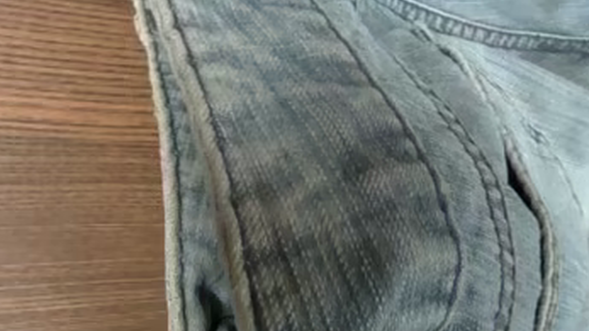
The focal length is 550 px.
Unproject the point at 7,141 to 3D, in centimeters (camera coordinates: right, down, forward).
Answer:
(-10.6, -0.9, 20.2)

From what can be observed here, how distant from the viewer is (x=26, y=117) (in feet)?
0.67

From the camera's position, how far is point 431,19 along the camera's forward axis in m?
0.22

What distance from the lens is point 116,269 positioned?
0.732ft

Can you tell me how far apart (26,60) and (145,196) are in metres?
0.07

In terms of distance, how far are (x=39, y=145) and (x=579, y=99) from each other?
0.24 meters

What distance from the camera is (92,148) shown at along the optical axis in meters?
0.21

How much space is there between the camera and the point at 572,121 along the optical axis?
0.854ft

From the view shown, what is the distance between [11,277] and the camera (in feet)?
0.69

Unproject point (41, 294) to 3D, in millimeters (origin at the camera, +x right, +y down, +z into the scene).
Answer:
(-100, 51, 214)

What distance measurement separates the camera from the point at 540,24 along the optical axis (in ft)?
0.81

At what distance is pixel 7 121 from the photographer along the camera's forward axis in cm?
20.1

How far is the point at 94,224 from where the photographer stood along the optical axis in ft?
0.71

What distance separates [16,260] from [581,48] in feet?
0.86

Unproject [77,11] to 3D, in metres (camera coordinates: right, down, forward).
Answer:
(-0.080, -0.057, 0.204)
